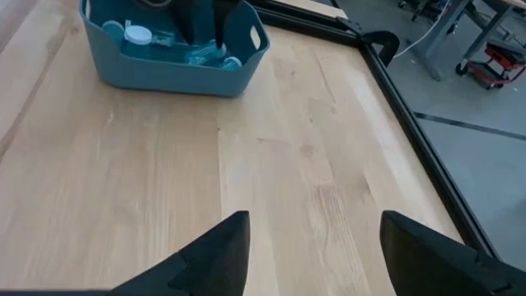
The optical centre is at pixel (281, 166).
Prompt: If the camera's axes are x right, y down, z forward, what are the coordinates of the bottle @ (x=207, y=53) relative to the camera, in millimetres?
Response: [-101, -152, 441]

